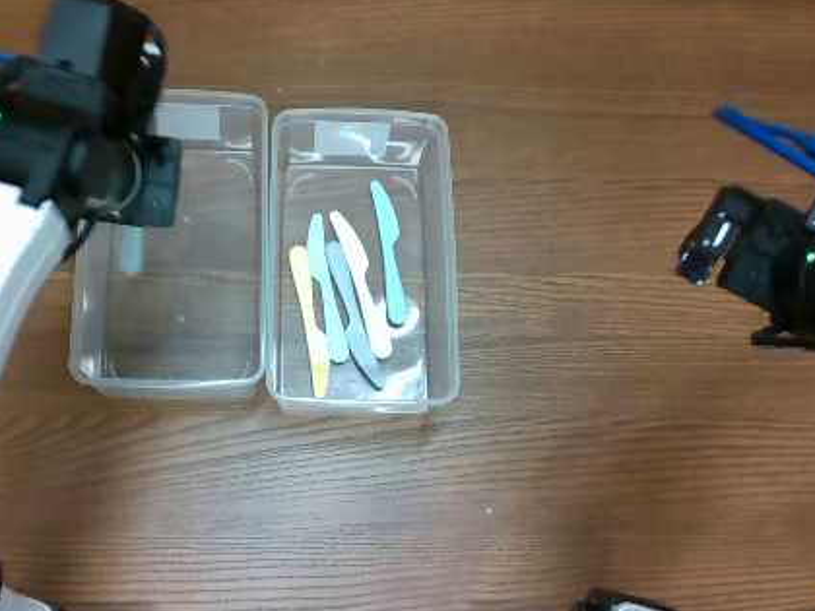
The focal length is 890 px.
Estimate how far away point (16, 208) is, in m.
0.445
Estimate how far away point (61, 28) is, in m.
0.516
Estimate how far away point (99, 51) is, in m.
0.515
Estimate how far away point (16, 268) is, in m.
0.446
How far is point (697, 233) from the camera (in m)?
0.592
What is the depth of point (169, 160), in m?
0.640
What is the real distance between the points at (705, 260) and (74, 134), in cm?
41.6
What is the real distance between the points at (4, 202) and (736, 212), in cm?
46.1
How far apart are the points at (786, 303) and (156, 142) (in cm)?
43.6
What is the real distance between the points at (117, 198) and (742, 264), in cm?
41.2
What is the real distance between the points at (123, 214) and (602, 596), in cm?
48.7
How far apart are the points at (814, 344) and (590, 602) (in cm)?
29.0
